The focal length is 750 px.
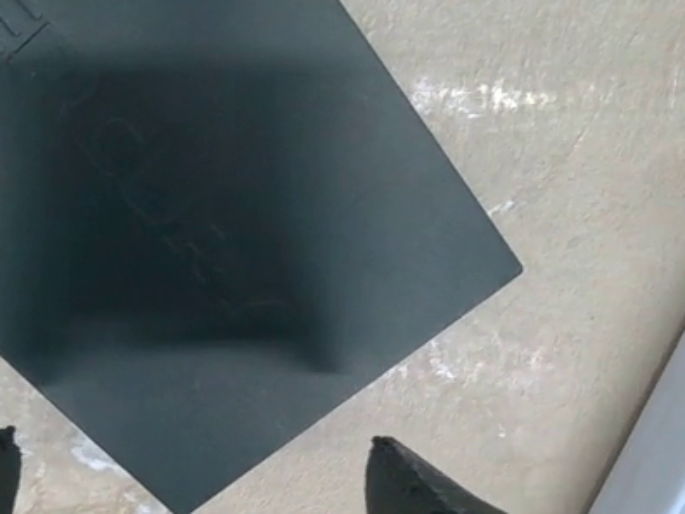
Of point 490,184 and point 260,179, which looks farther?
point 490,184

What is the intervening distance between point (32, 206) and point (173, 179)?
29 mm

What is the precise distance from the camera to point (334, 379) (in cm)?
16.8

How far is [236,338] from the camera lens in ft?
0.525

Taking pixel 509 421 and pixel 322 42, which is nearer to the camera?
pixel 322 42

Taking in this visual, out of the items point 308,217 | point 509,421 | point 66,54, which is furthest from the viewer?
point 509,421

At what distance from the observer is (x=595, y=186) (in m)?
0.195

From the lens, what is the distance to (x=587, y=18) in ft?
0.592

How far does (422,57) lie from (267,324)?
0.069 metres

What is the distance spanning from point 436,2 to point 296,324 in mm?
77

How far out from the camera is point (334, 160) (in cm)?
15.2

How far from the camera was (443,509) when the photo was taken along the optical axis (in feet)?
0.333

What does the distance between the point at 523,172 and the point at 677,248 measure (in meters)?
0.049

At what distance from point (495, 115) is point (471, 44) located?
0.017 meters

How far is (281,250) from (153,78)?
4.2 centimetres

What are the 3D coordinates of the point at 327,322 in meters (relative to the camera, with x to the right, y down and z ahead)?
(-0.004, 0.014, 0.163)

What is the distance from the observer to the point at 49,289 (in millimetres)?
149

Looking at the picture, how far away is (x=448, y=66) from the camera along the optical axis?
0.581 ft

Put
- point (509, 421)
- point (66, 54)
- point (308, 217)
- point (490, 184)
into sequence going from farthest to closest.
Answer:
point (509, 421) → point (490, 184) → point (308, 217) → point (66, 54)

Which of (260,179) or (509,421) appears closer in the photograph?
(260,179)

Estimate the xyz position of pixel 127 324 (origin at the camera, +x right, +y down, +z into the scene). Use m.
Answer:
(-0.046, 0.014, 0.155)

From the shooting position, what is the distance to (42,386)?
0.156m

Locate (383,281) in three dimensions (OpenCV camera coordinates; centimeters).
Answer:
(0.8, 0.5, 16.3)
